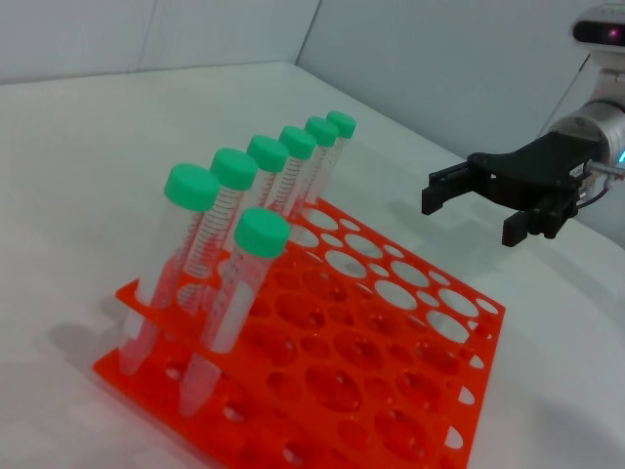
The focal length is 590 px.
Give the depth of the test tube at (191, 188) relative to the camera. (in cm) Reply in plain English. In camera coordinates, the test tube at (191, 188) has a depth of 23.5 cm.
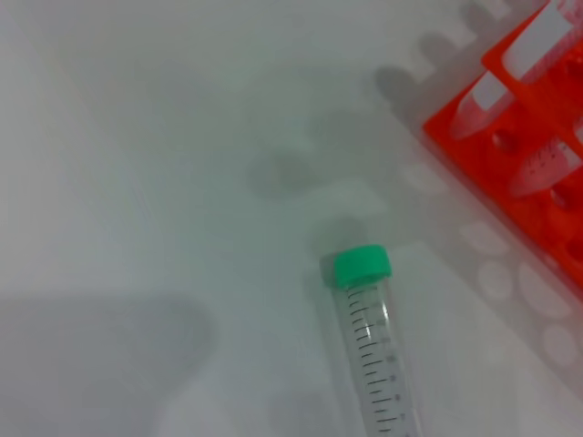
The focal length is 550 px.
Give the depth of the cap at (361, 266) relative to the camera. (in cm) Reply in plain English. In camera coordinates, the cap at (361, 266) has a depth of 19.4 cm.
